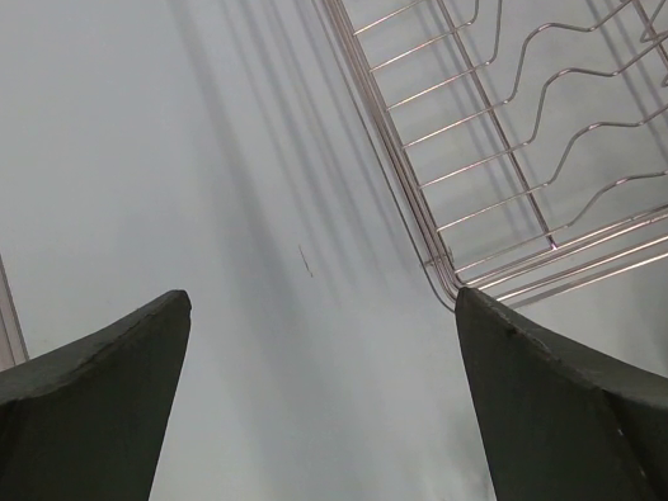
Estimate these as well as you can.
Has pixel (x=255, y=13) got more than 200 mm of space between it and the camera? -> Yes.
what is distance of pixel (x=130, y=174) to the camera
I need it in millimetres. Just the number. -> 395
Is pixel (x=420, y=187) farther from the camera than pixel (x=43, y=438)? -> Yes.
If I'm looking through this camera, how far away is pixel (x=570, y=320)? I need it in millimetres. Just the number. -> 332
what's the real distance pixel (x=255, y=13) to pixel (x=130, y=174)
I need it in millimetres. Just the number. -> 163
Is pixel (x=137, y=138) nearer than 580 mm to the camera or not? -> Yes.
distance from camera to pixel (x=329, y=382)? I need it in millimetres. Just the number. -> 358
